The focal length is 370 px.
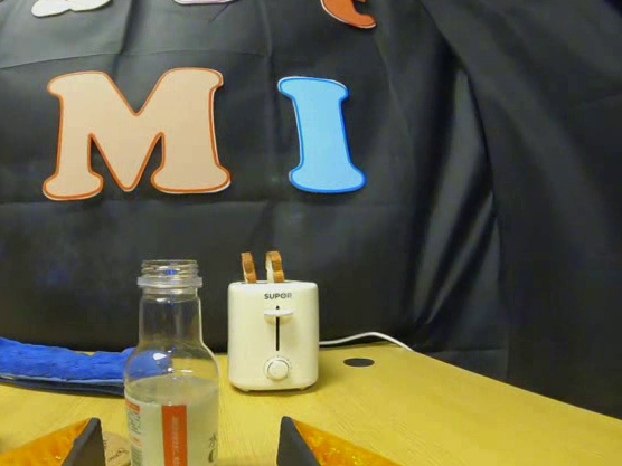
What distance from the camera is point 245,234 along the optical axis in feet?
2.398

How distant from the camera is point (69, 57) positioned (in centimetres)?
64.1

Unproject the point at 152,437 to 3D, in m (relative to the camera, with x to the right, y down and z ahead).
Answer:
(-0.092, 0.149, 0.177)

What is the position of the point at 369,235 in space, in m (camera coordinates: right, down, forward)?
(0.134, 0.004, 0.804)

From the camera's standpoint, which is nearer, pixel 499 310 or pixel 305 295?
pixel 305 295

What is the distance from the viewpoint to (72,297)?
0.606 meters

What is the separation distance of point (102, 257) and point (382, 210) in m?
0.625

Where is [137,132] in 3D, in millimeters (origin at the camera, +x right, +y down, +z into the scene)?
(-354, -257, 677)

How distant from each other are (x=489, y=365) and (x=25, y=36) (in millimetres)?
1571

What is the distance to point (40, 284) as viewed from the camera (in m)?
0.583

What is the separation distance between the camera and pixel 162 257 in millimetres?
677

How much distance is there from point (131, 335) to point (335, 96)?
78.6 centimetres

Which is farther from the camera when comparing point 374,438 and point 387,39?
point 387,39

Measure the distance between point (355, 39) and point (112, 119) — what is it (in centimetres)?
70.2

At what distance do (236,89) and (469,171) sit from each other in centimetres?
61.4

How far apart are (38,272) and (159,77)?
0.575 m

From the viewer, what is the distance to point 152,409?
0.590 ft

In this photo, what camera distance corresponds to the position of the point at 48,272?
23.31 inches

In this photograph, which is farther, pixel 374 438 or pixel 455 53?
pixel 455 53

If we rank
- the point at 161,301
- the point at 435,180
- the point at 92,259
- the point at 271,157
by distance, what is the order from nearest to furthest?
1. the point at 161,301
2. the point at 92,259
3. the point at 271,157
4. the point at 435,180

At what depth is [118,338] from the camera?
0.636 metres

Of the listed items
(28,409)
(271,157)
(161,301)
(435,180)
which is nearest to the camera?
(161,301)

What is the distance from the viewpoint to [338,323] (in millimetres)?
777
